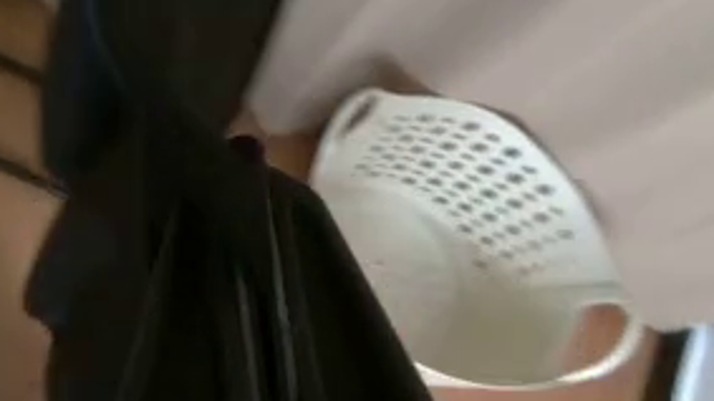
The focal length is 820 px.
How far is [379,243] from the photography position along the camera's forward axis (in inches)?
57.98

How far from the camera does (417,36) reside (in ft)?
3.790

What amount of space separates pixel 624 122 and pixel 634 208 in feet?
0.689

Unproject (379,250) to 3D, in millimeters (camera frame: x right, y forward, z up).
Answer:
(33, 1468, -88)

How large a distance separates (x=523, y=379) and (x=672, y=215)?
318mm

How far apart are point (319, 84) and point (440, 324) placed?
476 millimetres

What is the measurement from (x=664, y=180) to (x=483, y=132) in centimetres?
24.4

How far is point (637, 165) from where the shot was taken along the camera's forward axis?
46.84 inches

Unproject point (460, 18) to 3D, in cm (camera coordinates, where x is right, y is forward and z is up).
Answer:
(12.1, 107.9, 22.5)

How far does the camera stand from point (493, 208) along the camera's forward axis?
1.381 m

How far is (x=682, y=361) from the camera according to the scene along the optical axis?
5.038 ft

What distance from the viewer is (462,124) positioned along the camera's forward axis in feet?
4.160

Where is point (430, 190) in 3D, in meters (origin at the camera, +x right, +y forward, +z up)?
(0.115, 1.446, 0.016)

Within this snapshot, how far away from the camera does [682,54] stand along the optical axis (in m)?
0.989

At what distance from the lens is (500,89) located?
117.4cm

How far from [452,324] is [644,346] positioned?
15.64 inches

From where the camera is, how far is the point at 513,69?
1.107m
